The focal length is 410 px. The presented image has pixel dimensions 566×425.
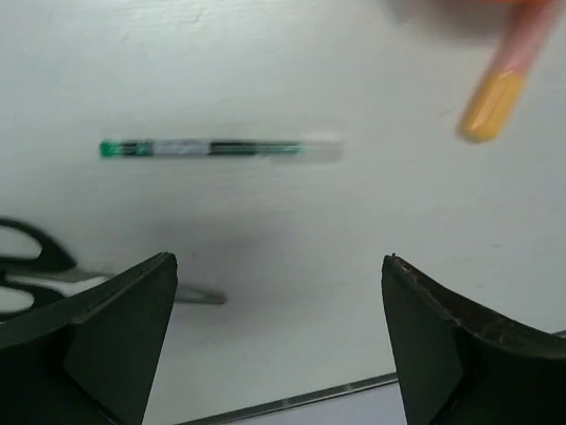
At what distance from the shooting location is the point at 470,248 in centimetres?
31.7

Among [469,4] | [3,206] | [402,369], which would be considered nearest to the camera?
[402,369]

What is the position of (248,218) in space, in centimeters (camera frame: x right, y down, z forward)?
(-2.2, 0.4, 26.7)

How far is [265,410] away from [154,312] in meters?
0.232

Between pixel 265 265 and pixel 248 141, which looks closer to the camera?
pixel 248 141

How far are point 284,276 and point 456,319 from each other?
20.5 centimetres

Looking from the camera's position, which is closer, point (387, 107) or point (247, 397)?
point (387, 107)

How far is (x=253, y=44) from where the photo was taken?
235 millimetres

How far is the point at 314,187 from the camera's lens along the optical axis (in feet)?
0.888

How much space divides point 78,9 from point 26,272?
0.147 m

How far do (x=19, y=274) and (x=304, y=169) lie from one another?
179 mm

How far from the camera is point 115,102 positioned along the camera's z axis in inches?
8.99

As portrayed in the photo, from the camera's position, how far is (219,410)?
1.019 feet

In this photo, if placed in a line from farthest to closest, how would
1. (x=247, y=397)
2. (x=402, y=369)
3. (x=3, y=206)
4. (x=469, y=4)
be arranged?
1. (x=247, y=397)
2. (x=469, y=4)
3. (x=3, y=206)
4. (x=402, y=369)

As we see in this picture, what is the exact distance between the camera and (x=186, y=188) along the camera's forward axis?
0.252m

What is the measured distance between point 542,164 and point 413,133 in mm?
116

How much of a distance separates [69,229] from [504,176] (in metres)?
0.298

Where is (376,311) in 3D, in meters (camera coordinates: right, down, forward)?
(0.072, 0.076, 0.314)

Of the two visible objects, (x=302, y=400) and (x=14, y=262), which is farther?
(x=302, y=400)

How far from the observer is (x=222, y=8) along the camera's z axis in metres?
0.226

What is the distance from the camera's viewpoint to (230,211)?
0.863 ft

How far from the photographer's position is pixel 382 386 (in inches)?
13.28

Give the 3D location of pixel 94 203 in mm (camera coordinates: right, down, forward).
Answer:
(-110, -5, 243)
